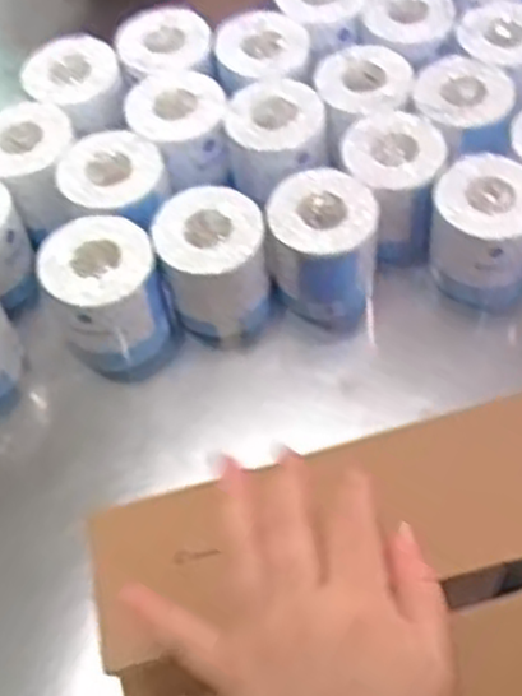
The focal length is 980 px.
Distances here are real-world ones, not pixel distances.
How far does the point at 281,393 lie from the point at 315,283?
106 mm

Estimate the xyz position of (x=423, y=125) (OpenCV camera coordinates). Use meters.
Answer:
(0.156, -0.215, 0.927)

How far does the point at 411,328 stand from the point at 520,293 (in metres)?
0.110

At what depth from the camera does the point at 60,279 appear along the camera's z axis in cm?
85.8

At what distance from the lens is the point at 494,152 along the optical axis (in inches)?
35.80

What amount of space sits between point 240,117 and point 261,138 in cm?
3.0

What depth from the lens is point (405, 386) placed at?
36.19 inches

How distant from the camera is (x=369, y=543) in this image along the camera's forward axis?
15.69 inches

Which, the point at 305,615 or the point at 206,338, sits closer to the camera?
the point at 305,615

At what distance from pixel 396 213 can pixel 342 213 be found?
0.221 feet

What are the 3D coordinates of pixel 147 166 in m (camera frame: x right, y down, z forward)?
(-0.107, -0.173, 0.934)

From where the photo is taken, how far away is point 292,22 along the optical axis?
103.3 cm

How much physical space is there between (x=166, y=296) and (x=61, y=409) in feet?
0.470

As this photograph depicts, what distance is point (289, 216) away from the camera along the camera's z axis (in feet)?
2.876

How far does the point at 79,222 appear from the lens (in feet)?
2.941

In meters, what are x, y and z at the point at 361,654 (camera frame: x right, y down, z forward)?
(0.040, 0.119, 0.383)

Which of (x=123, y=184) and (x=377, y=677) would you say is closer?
(x=377, y=677)

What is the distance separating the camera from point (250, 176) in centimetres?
97.1

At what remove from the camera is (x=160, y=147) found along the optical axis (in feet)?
3.088

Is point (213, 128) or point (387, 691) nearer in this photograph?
point (387, 691)

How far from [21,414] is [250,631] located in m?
0.591
